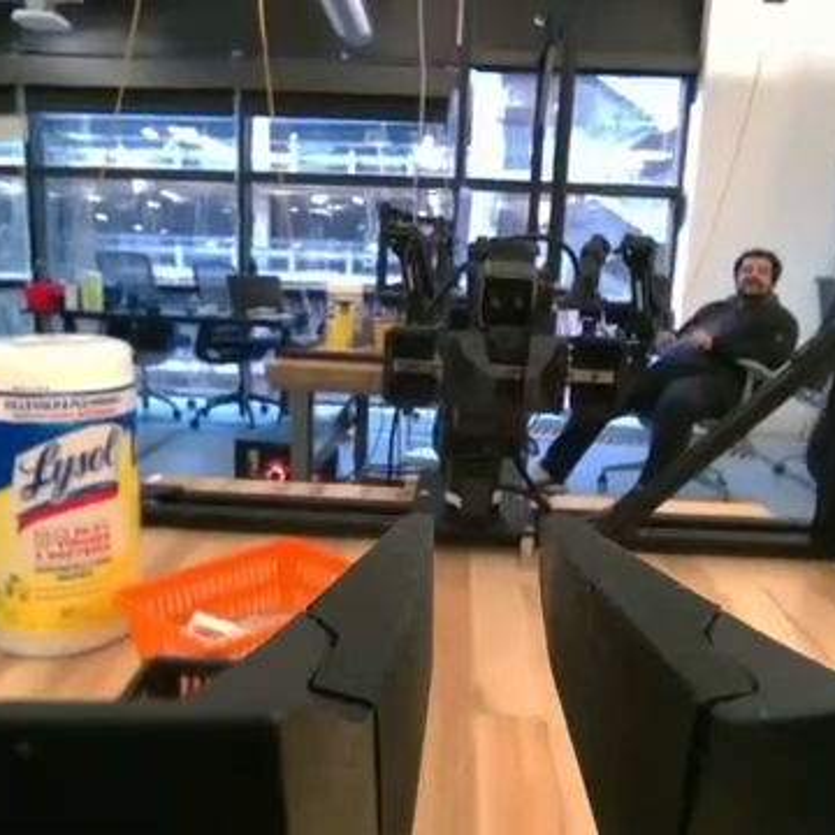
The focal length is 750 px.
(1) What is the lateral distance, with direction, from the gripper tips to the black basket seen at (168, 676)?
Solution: left: 15 cm
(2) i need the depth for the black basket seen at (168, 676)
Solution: approx. 42 cm
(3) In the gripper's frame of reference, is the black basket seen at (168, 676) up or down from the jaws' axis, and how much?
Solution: down: 22 cm
